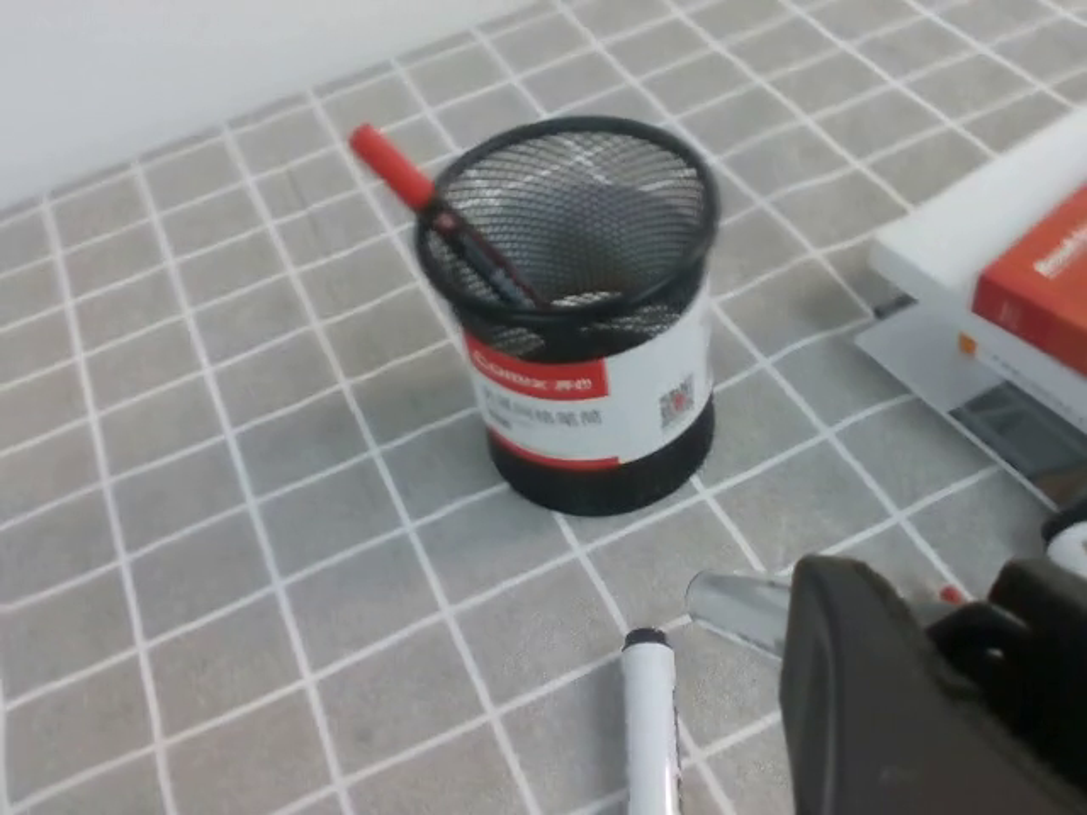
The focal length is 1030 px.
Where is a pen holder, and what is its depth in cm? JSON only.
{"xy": [576, 323], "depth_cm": 28.5}
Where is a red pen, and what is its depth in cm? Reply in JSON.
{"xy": [403, 175], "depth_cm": 29.2}
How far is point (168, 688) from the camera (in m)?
0.34
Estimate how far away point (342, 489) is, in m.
0.38
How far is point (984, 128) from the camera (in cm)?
44.7
